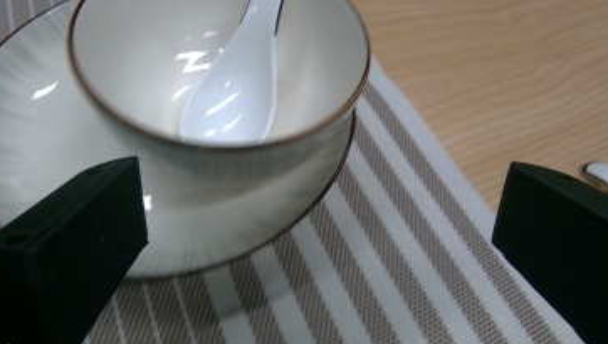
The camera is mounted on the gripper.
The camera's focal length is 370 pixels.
- Camera distance of the point at [277, 210]? (in cm)
- The point at [277, 210] appears at a camera distance of 16.3 cm.
- distance from camera to the striped placemat near [398, 287]? (in cm)
- The range from the camera to the striped placemat near [398, 287] is 17.4 cm.
- How far back from the lens is the white bowl near [131, 36]? (in cm)
- The estimated depth of the white bowl near [131, 36] from the camera is 16.2 cm.
- Along the viewing direction, how far away is the white plate near [9, 143]? (in cm)
- By my estimate, the white plate near [9, 143] is 16.2 cm from the camera.
- Say how much deeper the point at [402, 59] sits than the point at [587, 259]. (in cm)
- Behind the point at [587, 259], at a greater camera distance, sits the point at [402, 59], by 18.3 cm.
